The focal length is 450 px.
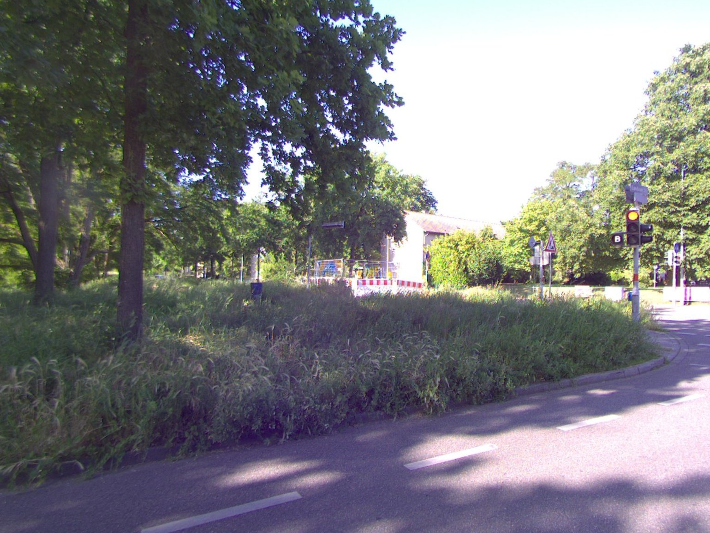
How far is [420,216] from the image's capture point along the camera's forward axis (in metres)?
61.0

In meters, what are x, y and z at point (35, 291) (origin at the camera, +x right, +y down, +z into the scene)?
(-8.39, 0.63, 12.30)

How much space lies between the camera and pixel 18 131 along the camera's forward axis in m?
7.56

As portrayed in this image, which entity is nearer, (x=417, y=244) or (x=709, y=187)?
(x=709, y=187)

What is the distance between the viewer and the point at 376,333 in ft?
23.8

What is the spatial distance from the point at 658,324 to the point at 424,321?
951cm

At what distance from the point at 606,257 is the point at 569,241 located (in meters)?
3.18

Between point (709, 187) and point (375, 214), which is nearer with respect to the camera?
point (709, 187)

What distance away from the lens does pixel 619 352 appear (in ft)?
25.0

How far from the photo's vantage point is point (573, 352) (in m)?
7.23

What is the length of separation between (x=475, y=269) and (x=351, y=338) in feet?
133

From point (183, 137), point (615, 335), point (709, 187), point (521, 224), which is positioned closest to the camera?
point (183, 137)

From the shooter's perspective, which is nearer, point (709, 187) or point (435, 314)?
point (435, 314)

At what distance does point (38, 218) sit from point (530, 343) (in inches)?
492

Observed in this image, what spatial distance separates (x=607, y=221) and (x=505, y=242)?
10.6 m

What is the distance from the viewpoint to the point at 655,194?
27.7 meters

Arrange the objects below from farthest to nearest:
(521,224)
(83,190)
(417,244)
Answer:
1. (417,244)
2. (521,224)
3. (83,190)

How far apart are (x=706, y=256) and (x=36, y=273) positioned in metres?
34.2

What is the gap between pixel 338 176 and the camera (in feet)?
24.7

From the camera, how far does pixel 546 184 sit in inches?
2091

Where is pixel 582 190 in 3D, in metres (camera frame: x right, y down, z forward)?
(27.51, -8.74, 53.84)

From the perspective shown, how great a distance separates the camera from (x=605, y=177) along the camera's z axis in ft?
100

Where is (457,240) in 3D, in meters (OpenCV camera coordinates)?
(11.10, -2.67, 48.51)
